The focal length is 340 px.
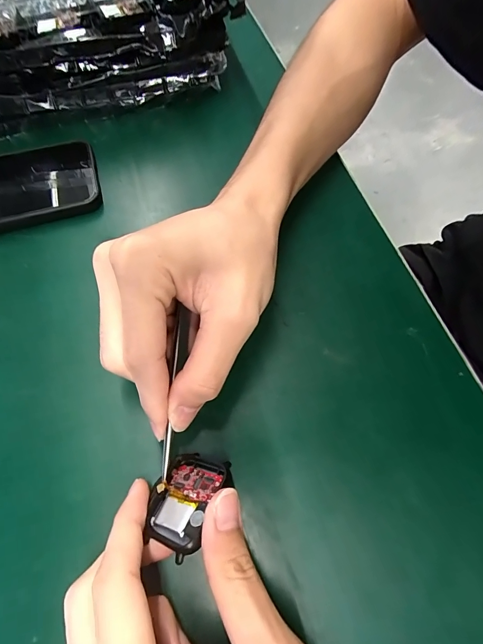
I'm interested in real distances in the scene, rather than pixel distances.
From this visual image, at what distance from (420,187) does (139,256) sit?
52.98 inches

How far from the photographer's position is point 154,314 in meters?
0.151

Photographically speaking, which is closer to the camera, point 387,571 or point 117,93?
point 387,571

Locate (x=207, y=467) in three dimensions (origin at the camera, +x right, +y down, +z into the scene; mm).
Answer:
(-20, 77, 175)

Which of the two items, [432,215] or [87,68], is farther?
[432,215]

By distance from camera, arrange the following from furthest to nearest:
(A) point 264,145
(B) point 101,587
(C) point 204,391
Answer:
(A) point 264,145
(C) point 204,391
(B) point 101,587

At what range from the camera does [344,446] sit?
19.7 cm

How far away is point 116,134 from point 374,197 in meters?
1.118

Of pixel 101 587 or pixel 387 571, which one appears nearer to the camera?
pixel 101 587

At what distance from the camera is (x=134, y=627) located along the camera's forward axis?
0.110 meters

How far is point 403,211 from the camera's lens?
122.5cm

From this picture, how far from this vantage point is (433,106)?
4.275ft

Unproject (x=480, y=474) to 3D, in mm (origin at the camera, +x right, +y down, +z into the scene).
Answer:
(121, 80, 192)

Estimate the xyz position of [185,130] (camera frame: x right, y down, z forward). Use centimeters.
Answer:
(-6.0, -18.8, 33.6)

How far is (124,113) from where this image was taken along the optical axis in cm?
31.4

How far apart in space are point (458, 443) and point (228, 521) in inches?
5.33

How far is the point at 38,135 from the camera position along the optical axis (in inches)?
11.91

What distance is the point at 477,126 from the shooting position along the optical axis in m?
1.324

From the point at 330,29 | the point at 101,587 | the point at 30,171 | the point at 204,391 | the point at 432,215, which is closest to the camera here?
the point at 101,587

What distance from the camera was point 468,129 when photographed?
52.06 inches

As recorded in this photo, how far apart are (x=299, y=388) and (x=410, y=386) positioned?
6.4 cm

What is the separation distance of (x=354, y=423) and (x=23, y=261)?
0.835ft

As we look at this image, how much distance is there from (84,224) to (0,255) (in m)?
0.068
